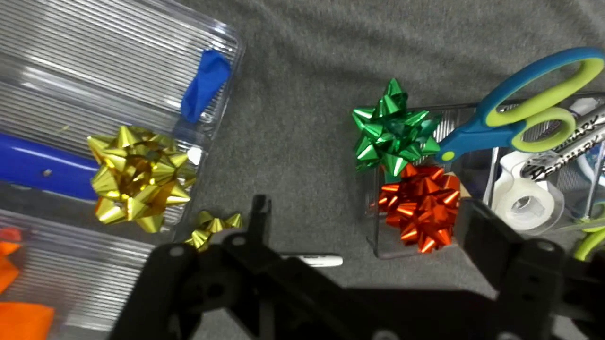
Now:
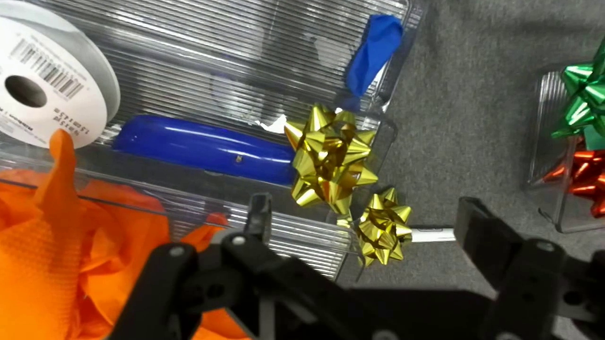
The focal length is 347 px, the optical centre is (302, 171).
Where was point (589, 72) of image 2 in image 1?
[369, 114]
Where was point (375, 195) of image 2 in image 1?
[217, 220]
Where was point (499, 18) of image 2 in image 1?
[321, 66]
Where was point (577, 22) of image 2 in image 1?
[388, 75]
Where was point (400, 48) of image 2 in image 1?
[230, 82]
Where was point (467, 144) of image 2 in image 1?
[306, 175]
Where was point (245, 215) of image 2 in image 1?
[47, 231]
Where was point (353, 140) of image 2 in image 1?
[161, 159]
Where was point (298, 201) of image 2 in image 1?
[102, 218]
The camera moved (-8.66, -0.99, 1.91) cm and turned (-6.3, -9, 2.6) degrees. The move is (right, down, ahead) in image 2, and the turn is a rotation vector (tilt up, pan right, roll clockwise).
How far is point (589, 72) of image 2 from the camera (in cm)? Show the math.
Match in image 1: (369, 114)
Lens distortion: small
With the camera's turn undone = (369, 114) rotated by (6.3, 9, -2.6) degrees = (427, 66)
Shift in x = 427 - 589 = -162 px
Pixels from centre = 427 - 302 = 125 px
Depth = (focal length × move right - pixels from centre × move ahead) / shift = (347 × (-8.66) - 125 × 1.91) / (-162) = (-3005.02 - 238.75) / (-162) = -3243.77 / (-162) = 20.0 cm
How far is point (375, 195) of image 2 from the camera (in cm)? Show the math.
Match in image 1: (217, 220)
Lens distortion: small
With the camera's turn undone = (217, 220) rotated by (6.3, 9, -2.6) degrees = (275, 183)
Shift in x = 275 - 375 = -100 px
Pixels from centre = 275 - 302 = -27 px
Depth = (focal length × move right - pixels from centre × move ahead) / shift = (347 × (-8.66) - (-27) × 1.91) / (-100) = (-3005.02 - (-51.57)) / (-100) = -2953.45 / (-100) = 29.5 cm
